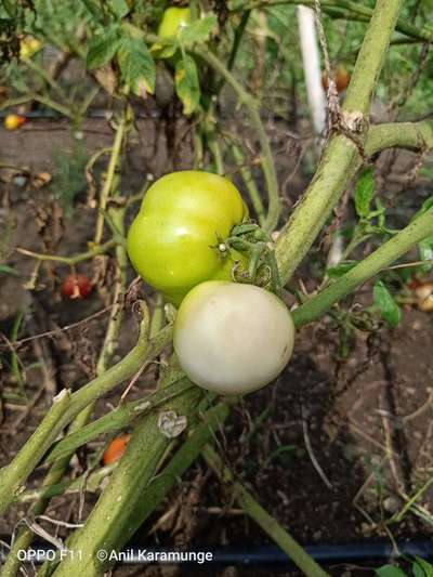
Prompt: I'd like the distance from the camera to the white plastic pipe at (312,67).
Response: It's 1195 mm away.

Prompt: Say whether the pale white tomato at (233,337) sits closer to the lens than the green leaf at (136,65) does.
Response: yes

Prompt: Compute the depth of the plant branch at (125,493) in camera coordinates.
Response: Roughly 508 mm from the viewpoint.

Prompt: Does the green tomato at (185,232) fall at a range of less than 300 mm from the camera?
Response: no

